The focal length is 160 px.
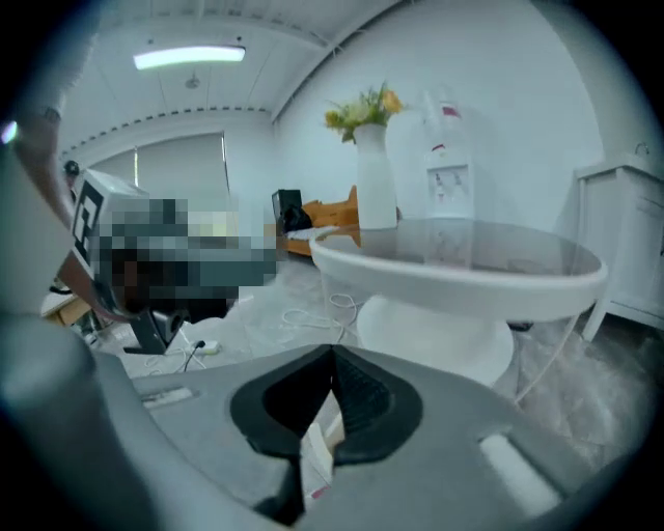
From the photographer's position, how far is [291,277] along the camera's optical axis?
4.758 feet

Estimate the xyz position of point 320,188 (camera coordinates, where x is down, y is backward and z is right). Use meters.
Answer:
(-1.138, -2.129, -0.202)

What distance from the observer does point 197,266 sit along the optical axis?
0.303 feet

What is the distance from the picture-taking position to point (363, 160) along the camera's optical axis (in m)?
0.32

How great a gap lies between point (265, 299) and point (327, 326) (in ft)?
1.90

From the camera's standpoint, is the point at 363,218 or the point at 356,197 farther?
the point at 356,197

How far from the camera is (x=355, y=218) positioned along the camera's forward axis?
1021 millimetres

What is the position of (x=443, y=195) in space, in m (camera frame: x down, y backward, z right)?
(-0.433, -0.792, 0.667)

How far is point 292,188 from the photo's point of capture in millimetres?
2713

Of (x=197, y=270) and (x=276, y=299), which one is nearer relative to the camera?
(x=197, y=270)

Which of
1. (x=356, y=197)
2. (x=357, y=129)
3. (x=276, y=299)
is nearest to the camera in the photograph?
(x=357, y=129)

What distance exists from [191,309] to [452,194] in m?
1.15

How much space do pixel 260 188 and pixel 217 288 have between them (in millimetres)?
3374

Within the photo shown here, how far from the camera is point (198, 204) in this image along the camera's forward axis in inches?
87.91

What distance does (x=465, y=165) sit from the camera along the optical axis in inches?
24.54

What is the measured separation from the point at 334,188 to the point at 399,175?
91.4 centimetres

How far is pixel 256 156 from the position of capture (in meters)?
2.55

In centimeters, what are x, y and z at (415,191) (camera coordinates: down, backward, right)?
(-64.7, -118.3, 70.1)

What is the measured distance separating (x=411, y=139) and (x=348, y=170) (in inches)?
31.51

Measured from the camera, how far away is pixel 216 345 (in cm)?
58.9

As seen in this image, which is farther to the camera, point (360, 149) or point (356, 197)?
point (356, 197)

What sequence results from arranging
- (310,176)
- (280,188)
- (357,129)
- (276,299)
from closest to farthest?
(357,129)
(276,299)
(310,176)
(280,188)

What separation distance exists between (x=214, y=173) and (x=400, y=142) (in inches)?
122.77
